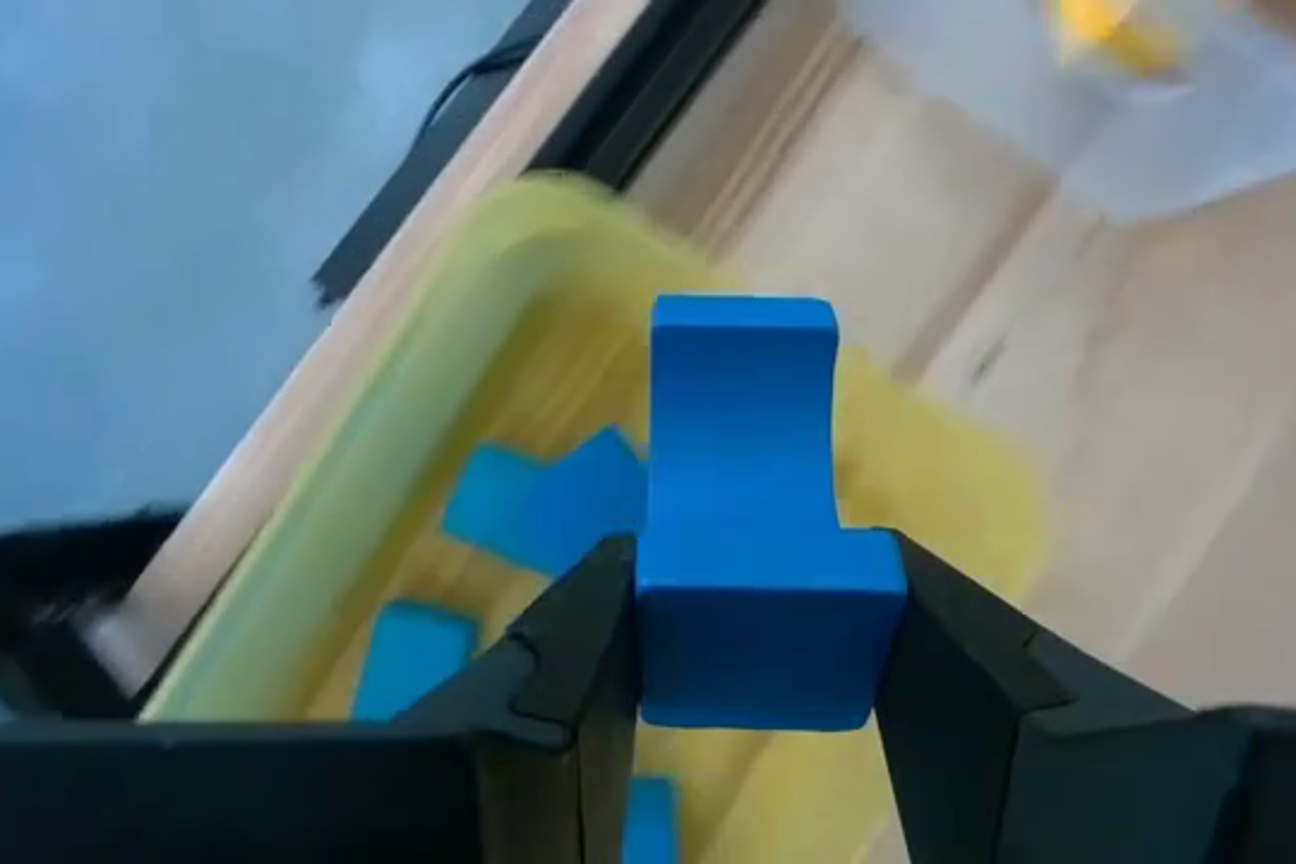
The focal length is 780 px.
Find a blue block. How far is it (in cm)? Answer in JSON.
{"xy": [769, 589], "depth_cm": 8.2}
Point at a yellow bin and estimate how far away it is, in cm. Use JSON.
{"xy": [510, 368], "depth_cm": 20.6}
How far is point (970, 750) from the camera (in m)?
0.071
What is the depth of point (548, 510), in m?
0.163
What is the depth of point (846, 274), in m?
0.212
